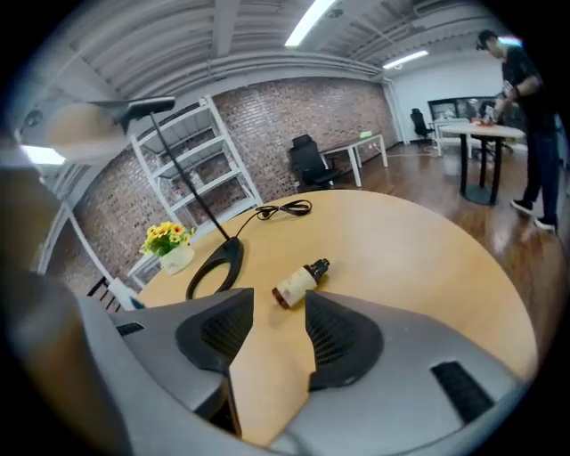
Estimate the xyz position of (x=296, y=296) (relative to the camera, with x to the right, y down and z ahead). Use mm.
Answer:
(16, 85, 144)

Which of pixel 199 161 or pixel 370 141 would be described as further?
pixel 370 141

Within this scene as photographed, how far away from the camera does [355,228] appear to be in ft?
0.734

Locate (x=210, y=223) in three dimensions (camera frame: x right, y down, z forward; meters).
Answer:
(-0.961, 0.016, 1.675)

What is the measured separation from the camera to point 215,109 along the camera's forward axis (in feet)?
3.845

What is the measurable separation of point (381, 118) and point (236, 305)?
5.444 m

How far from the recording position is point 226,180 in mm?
1954

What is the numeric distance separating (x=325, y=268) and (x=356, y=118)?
413.4 centimetres

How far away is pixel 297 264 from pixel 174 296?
352 millimetres

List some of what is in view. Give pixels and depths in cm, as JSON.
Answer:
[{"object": "stray bottle", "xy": [299, 283], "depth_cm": 14.8}]

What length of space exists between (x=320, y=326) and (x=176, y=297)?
0.382 meters

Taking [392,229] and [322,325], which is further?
[392,229]

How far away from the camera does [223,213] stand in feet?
6.071

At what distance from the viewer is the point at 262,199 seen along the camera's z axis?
90.81 inches

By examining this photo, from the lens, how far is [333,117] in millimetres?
2422

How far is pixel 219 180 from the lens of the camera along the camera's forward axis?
1.403 metres

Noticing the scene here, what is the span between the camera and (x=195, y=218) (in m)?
1.942

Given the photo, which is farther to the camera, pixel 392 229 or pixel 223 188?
pixel 223 188
